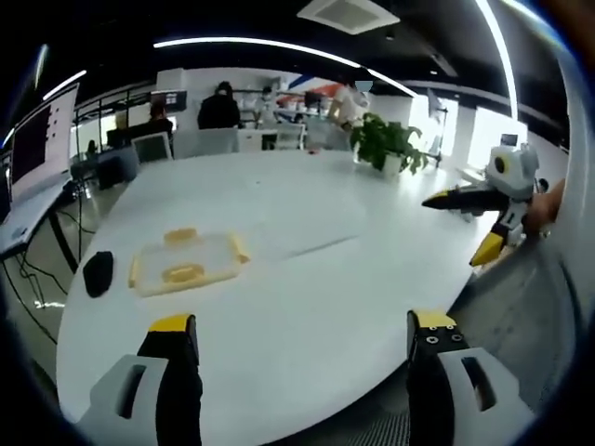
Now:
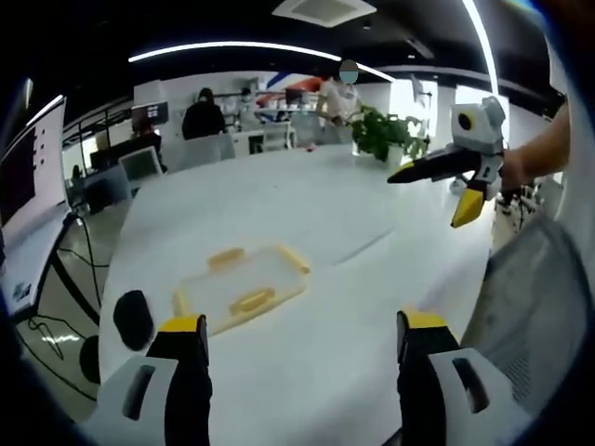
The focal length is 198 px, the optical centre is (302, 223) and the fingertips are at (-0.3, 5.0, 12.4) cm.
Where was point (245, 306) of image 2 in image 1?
[175, 276]
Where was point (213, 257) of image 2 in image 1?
[169, 233]
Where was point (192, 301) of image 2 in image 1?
[146, 268]
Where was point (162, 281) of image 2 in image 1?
[130, 248]
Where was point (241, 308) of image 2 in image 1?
[171, 277]
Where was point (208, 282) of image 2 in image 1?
[162, 255]
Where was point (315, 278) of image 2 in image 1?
[252, 267]
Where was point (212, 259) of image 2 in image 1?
[168, 235]
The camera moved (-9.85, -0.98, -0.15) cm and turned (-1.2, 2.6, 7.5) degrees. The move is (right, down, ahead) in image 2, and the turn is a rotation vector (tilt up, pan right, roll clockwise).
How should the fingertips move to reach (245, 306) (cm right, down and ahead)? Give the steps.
In image 1: (175, 276)
Lens distortion: too large to triangulate
Depth ≈ 20.6 cm
Right of the camera ≈ -6.5 cm
Down from the camera ≈ 9.5 cm
Offset = (right, down, depth) - fingertips = (-6.5, 9.5, 20.6) - (-0.3, 5.0, 12.4) = (-6.2, 4.5, 8.2) cm
Is that point where the fingertips would close? no
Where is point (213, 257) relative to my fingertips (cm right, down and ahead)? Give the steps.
In image 1: (169, 233)
Lens distortion: too large to triangulate
Depth ≈ 26.6 cm
Right of the camera ≈ -13.1 cm
Down from the camera ≈ 5.0 cm
Offset = (right, down, depth) - fingertips = (-13.1, 5.0, 26.6) - (-0.3, 5.0, 12.4) = (-12.8, 0.0, 14.2) cm
Is that point where the fingertips would close? no
